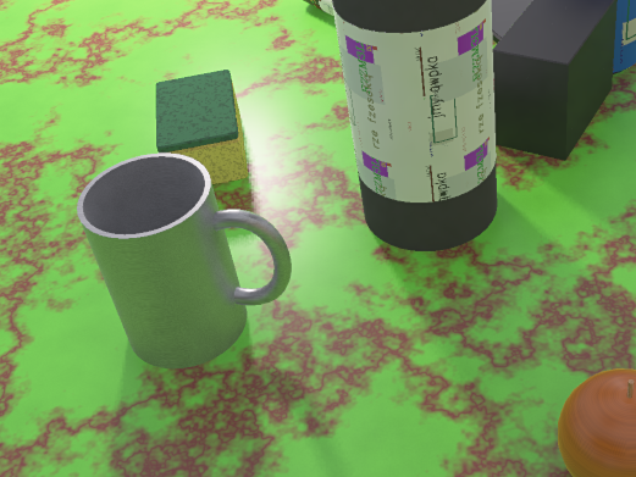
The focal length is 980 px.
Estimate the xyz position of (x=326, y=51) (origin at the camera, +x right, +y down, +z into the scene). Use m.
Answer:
(0.007, -0.154, 0.812)

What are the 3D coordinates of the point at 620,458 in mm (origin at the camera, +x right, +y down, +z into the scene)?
(133, 97, 424)

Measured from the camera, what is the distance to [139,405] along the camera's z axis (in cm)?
55.2

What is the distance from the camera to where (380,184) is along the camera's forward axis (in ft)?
1.94

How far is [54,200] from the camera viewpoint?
2.327ft

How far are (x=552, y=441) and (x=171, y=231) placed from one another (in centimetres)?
22.2

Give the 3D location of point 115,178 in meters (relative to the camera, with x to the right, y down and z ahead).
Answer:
(-0.113, -0.033, 0.555)

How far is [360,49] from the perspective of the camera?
0.53 metres

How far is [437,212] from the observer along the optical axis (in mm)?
591

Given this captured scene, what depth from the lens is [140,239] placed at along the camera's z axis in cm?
50.4

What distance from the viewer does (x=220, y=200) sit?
0.68 m

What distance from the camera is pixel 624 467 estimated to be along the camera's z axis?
42.5 centimetres

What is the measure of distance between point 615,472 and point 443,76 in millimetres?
227

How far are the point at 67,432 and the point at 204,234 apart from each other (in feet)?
0.44

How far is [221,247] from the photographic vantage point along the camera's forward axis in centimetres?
54.4
